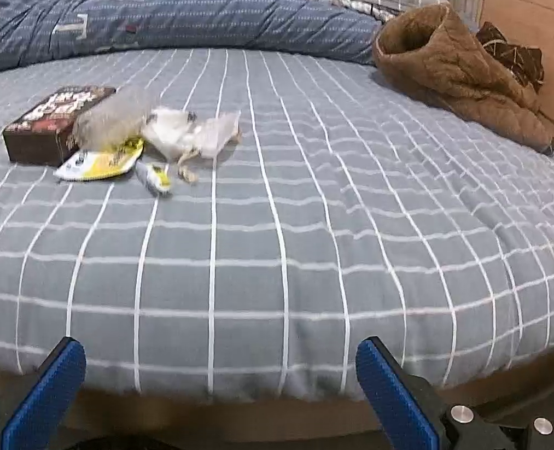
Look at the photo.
Report the depth value at pixel column 468, row 358. -> 0.233 meters
Pixel column 70, row 318 — depth? -> 0.189 meters
For this image, determine the depth of pixel column 272, row 427. -> 0.317 meters
Work out how far pixel column 251, row 346 is from pixel column 70, row 318. -> 0.125 meters
Estimate depth: pixel column 251, row 346. -> 0.206 meters
Pixel column 33, row 153 — depth? -> 0.305 meters
Identify whichever of pixel column 209, row 275 and pixel column 146, row 443 lies farther from the camera. -> pixel column 146, row 443
